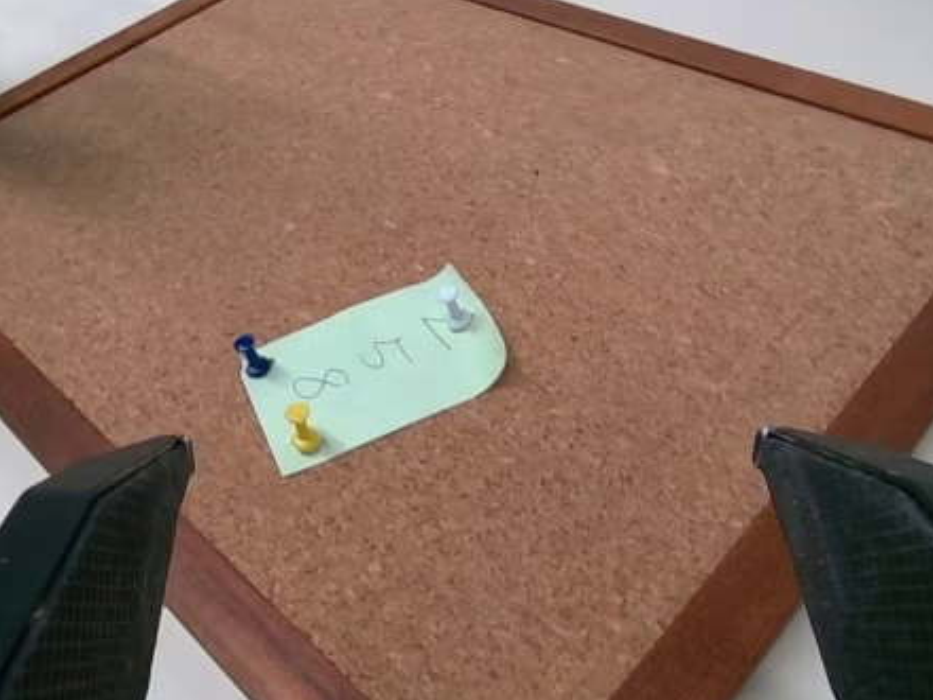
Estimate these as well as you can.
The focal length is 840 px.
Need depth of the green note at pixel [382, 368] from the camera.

0.247 metres

